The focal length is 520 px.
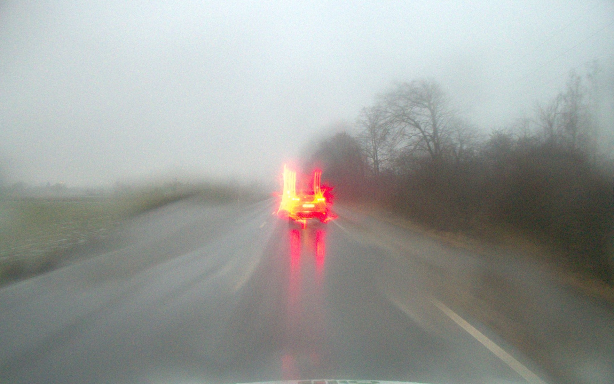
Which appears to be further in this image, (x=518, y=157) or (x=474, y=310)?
(x=518, y=157)

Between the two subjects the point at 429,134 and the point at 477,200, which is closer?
the point at 477,200

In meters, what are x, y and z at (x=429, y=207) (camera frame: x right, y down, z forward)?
(6.10, 0.92, 26.83)

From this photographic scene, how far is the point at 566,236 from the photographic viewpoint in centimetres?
1314

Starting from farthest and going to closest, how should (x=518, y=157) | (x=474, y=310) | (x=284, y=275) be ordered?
(x=518, y=157), (x=284, y=275), (x=474, y=310)

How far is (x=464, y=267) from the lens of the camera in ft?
39.4

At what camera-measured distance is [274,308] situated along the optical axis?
22.1 ft

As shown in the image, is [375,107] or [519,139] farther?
[375,107]

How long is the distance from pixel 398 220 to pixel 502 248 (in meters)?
15.9

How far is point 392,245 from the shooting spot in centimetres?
1540

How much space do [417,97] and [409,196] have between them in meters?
11.4

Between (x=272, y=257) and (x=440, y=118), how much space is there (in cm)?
3048

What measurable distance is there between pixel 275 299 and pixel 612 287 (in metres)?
7.00

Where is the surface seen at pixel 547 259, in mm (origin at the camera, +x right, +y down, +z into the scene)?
(5808, 1658, 12734)

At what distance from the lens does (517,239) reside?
15.7m

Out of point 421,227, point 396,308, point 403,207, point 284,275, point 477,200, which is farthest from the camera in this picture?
point 403,207

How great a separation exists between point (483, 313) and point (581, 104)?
5226 cm

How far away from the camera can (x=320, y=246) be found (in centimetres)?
2206

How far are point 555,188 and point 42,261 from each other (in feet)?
45.9

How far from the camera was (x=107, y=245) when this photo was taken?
16741 millimetres

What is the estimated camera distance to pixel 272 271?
996 cm

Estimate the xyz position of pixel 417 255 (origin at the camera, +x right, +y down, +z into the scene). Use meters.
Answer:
(2.76, 1.66, 13.51)

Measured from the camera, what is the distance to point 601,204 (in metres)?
11.1
